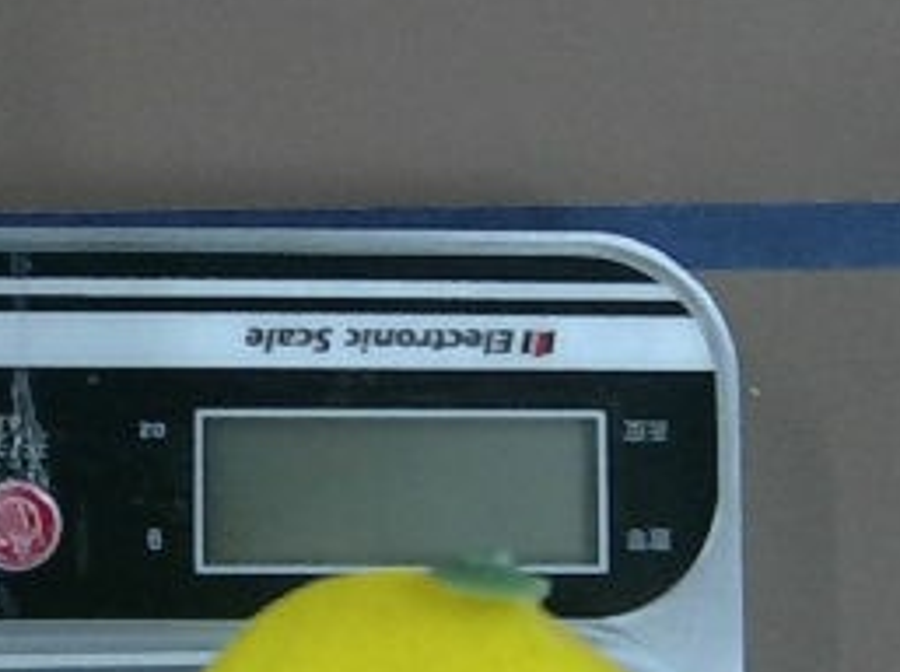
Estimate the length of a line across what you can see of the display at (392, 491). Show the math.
Real span: about 5.3 cm
Edges: (197, 491), (604, 491)
Span in pixels = 604 - 197 = 407 px
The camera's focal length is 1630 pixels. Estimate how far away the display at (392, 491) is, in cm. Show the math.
Distance = focal length * real span / span in pixels = 1630 * 5.3 / 407 = 21.2 cm
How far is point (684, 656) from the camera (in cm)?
21.3
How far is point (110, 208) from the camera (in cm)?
23.3
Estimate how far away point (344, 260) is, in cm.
21.3
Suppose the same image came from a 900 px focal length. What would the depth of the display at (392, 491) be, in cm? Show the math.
Distance = focal length * real span / span in pixels = 900 * 5.3 / 407 = 11.7 cm
